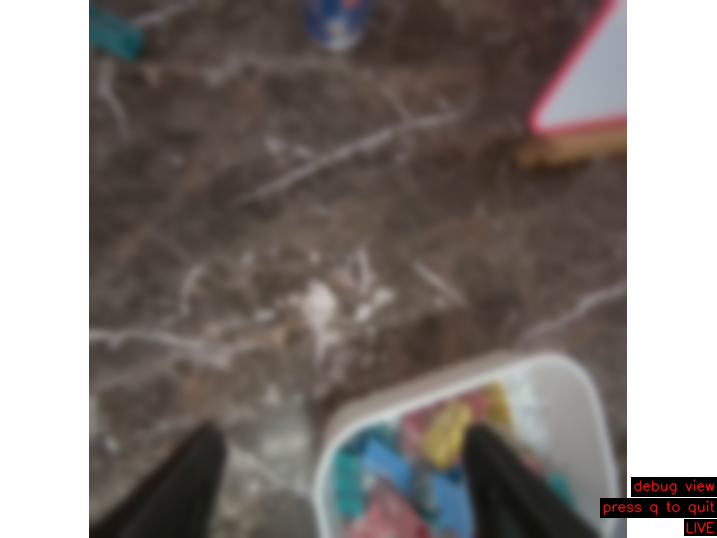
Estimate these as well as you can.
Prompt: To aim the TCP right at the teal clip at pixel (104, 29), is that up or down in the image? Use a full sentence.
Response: In this camera frame, the fingers aim at the teal clip at pixel (104, 29) once they move up.

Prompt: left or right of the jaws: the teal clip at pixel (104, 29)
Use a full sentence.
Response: The lateral correction needed for the teal clip at pixel (104, 29) is to the left.

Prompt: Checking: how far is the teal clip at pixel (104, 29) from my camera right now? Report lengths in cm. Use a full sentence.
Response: From the viewpoint of this photo, the teal clip at pixel (104, 29) is 24.9 cm away.

